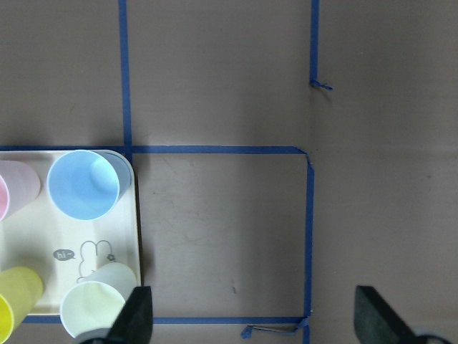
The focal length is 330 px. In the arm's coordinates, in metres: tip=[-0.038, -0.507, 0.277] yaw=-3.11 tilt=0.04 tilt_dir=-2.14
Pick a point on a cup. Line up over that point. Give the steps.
Cup: at (88, 180)
Going straight down, the gripper lands at: (236, 200)
Offset right in the image ≈ -0.191 m
Offset up in the image ≈ 0.032 m
Image right, in the arm's axes = (cos(yaw), sin(yaw)) = (cos(-3.11), sin(-3.11)) = (-1.000, -0.032)
Image up, in the arm's axes = (-sin(yaw), cos(yaw)) = (0.032, -1.000)
Move = offset right * image right + offset up * image up = -0.191 * (-1.000, -0.032) + 0.032 * (0.032, -1.000) = (0.192, -0.026) m
Target = tip + move = (-0.038, -0.507) + (0.192, -0.026) = (0.154, -0.533) m
Distance to move = sqrt(0.192^2 + (-0.026)^2) = 0.194 m
Already lined up (within 0.02 m)? 0.194 >= 0.02, so no
